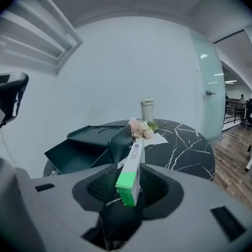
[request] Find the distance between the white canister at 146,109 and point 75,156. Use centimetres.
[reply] I'd say 45.0 cm.
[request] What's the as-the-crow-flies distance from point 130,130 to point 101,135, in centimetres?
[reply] Close to 11.0 cm.
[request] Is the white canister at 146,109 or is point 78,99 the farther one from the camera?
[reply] Point 78,99, by depth.
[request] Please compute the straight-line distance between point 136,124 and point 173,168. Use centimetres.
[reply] About 21.9 cm.
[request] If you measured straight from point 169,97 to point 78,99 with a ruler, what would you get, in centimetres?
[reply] I'd say 127.0 cm.
